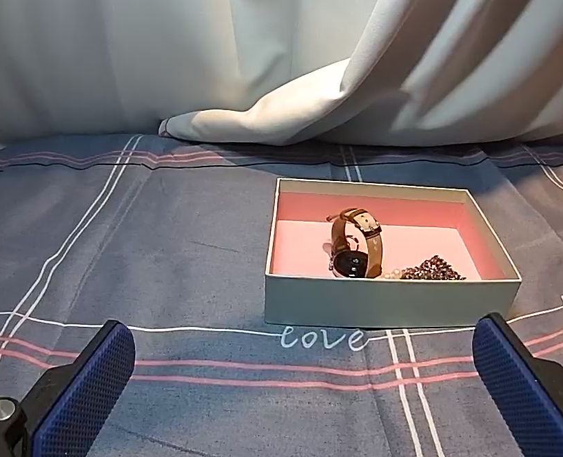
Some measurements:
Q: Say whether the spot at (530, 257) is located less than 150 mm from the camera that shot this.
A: no
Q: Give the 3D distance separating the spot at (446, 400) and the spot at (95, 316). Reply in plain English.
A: As the crow flies, the spot at (446, 400) to the spot at (95, 316) is 267 mm.
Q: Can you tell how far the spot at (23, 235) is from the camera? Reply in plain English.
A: The estimated depth of the spot at (23, 235) from the camera is 398 mm.
